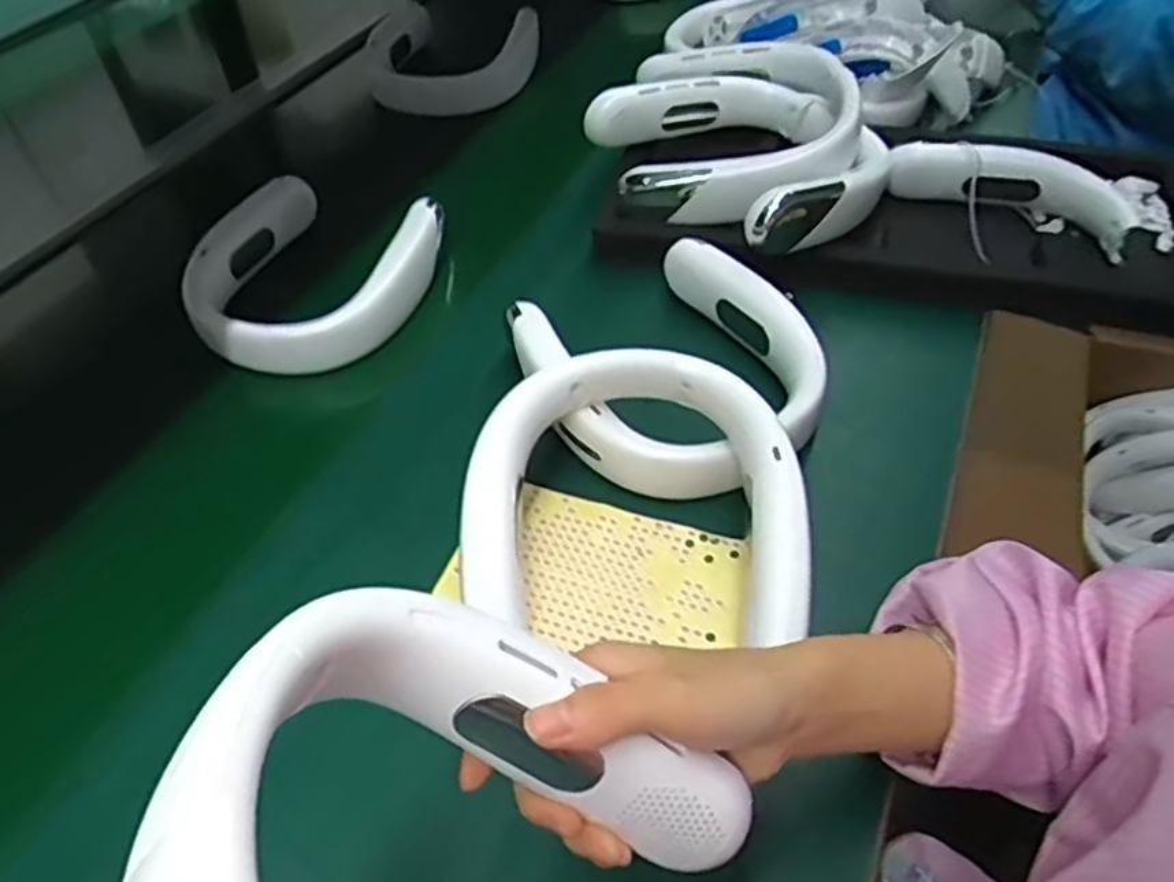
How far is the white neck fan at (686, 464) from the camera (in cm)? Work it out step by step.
Endpoints: (553, 427), (813, 330)
Actual size ≈ 19.1 cm
Size in the image = sqrt((813 - 553)^2 + (427 - 330)^2) = 278 px
Focal length ≈ 830 px
Depth = focal length * actual size / size in the image = 830 * 19.1 / 278 = 57.0 cm
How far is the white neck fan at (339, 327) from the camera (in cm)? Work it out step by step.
Endpoints: (182, 275), (433, 275)
Actual size ≈ 20.5 cm
Size in the image = 433 - 182 = 251 px
Depth = focal length * actual size / size in the image = 830 * 20.5 / 251 = 67.8 cm
